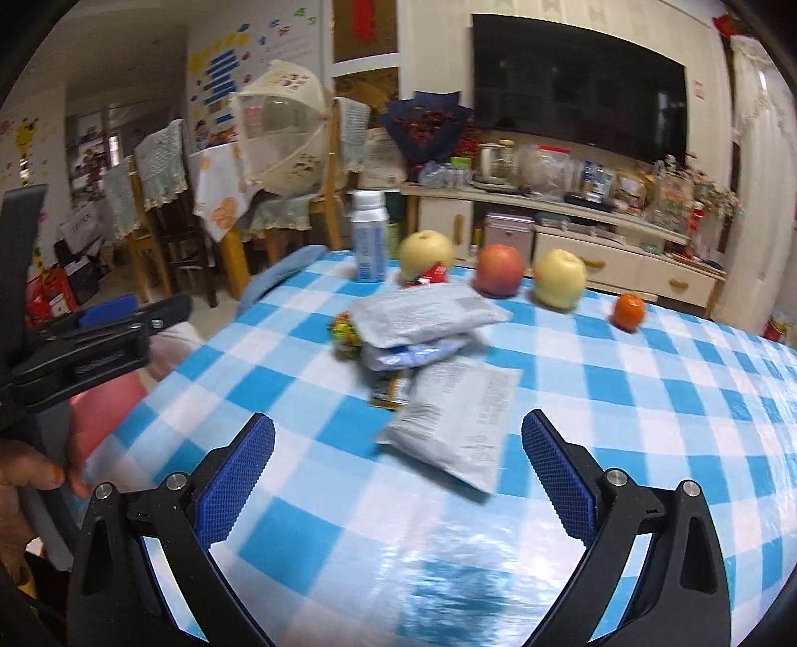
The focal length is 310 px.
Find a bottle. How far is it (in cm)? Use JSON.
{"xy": [370, 239], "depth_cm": 42.1}
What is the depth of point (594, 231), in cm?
117.0
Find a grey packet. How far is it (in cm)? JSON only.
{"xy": [459, 423], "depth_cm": 21.0}
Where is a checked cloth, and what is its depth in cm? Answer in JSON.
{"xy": [648, 398], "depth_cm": 23.6}
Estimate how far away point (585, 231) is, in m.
1.183
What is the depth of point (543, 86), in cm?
103.3
